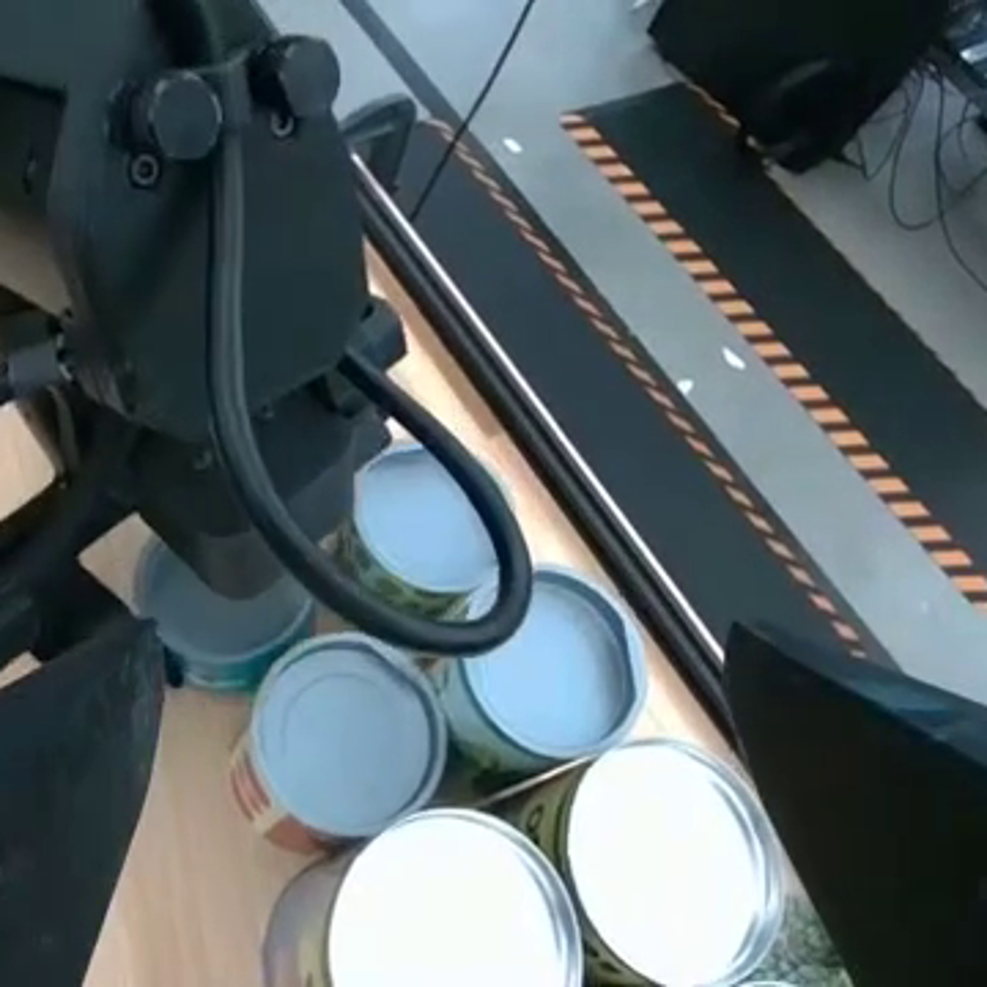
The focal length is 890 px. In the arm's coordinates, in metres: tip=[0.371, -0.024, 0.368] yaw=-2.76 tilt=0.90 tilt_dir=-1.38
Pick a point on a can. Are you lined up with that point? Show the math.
Can: pixel (341, 749)
Spot straight below the gripper: (219, 912)
Error right in the picture ~ 0.022 m
Error up in the picture ~ 0.034 m
Picture right, in the arm's axes = (cos(yaw), sin(yaw)) = (cos(-2.76), sin(-2.76)) = (-0.928, -0.372)
Picture up, in the arm's axes = (-sin(yaw), cos(yaw)) = (0.372, -0.928)
Move = error right * picture right + error up * picture up = 0.022 * (-0.928, -0.372) + 0.034 * (0.372, -0.928) = (-0.008, -0.040) m
New position = tip + move = (0.371, -0.024) + (-0.008, -0.040) = (0.363, -0.064) m
Length of the move = sqrt((-0.008)**2 + (-0.040)**2) = 0.041 m
Lined up (within 0.02 m)? 0.041 >= 0.02, so no
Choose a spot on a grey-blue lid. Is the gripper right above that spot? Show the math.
Grey-blue lid: pixel (560, 684)
Spot straight below the gripper: (219, 912)
Error right in the picture ~ 0.087 m
Error up in the picture ~ 0.051 m
Picture right, in the arm's axes = (cos(yaw), sin(yaw)) = (cos(-2.76), sin(-2.76)) = (-0.928, -0.372)
Picture up, in the arm's axes = (-sin(yaw), cos(yaw)) = (0.372, -0.928)
Move = error right * picture right + error up * picture up = 0.087 * (-0.928, -0.372) + 0.051 * (0.372, -0.928) = (-0.062, -0.080) m
New position = tip + move = (0.371, -0.024) + (-0.062, -0.080) = (0.309, -0.104) m
Length of the move = sqrt((-0.062)**2 + (-0.080)**2) = 0.101 m
Lined up (within 0.02 m)? 0.101 >= 0.02, so no
